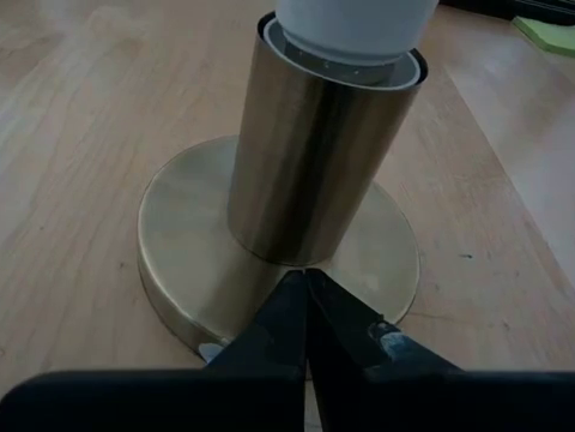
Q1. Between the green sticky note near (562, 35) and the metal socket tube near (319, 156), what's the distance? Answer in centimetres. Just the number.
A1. 55.4

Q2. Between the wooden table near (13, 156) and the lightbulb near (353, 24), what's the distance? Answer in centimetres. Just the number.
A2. 15.7

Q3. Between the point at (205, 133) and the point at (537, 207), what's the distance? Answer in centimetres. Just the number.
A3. 20.1

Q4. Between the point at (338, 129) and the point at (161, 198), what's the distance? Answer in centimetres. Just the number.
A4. 7.1

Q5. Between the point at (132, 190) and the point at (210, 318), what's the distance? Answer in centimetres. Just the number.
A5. 8.6

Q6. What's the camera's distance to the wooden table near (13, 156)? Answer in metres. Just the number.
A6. 0.163

